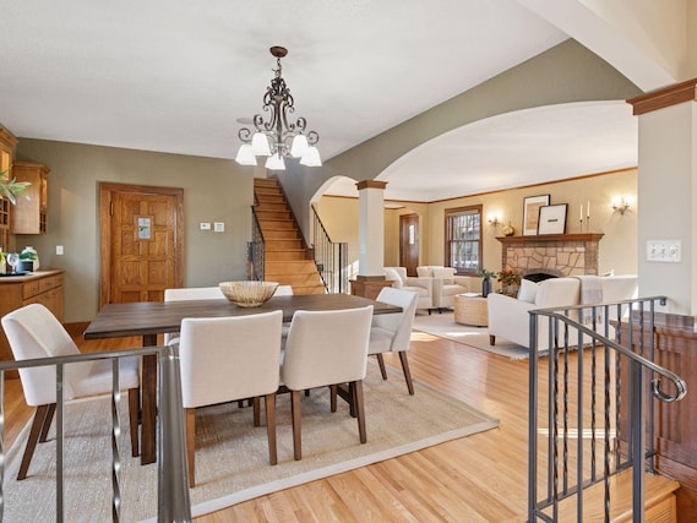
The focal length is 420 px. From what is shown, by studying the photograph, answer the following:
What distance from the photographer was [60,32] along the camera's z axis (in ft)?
8.81

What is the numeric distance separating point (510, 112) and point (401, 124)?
1.51 meters

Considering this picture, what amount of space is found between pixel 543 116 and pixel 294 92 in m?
2.51

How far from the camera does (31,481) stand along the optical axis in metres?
2.12

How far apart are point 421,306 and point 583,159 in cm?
344

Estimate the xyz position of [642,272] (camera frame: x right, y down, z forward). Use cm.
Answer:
(166, 6, 230)

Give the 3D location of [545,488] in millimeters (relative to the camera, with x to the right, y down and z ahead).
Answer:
(987, 1134, 2049)

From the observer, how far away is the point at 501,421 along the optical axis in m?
2.81

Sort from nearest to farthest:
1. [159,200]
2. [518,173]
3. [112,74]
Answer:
[112,74]
[159,200]
[518,173]

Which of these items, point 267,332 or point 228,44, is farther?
point 228,44

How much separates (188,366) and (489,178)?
6.98 m

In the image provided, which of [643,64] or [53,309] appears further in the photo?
[53,309]

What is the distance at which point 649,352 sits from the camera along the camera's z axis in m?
2.21

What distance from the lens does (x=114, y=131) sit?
195 inches

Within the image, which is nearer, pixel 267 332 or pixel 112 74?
pixel 267 332

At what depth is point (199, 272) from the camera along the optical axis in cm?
625

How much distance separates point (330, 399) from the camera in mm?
3194

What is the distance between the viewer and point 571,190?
6984 millimetres

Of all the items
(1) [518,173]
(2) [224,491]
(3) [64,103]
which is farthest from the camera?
(1) [518,173]

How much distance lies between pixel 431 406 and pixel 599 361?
2.28 metres

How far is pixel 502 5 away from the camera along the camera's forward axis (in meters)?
2.33

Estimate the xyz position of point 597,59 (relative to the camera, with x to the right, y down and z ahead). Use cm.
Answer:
(153, -124, 251)

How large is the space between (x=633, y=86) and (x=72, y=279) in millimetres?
6285
